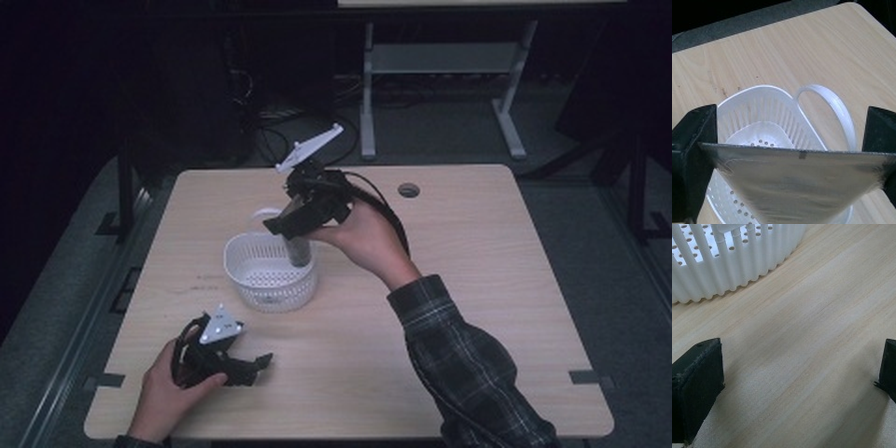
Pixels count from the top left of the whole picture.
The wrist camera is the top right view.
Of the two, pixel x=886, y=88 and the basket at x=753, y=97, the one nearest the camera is the basket at x=753, y=97.
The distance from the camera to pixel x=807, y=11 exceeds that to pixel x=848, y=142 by 127.2 cm.
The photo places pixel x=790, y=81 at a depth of 40.4 cm.
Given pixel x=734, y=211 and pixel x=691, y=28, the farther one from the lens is pixel x=691, y=28.
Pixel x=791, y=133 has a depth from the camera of 30.0 cm.
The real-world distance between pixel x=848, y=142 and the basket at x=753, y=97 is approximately 12.4 cm.
